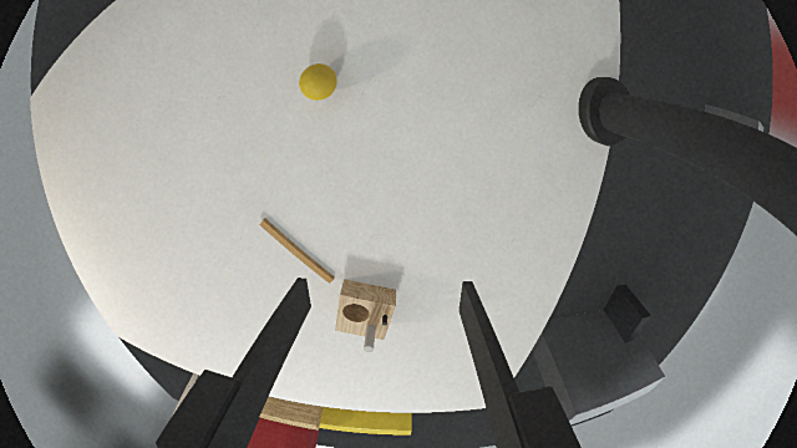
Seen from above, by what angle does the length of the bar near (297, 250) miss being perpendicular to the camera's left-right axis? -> around 44°
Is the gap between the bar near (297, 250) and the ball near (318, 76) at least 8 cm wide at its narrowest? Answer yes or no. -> yes
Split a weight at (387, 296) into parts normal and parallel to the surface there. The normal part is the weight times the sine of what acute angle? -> around 1°
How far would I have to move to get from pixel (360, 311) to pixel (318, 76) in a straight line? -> around 32 cm
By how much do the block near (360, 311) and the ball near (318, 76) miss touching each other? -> around 24 cm
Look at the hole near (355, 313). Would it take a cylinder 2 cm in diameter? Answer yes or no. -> yes
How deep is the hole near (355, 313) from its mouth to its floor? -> around 3 cm
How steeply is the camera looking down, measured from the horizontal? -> around 62°
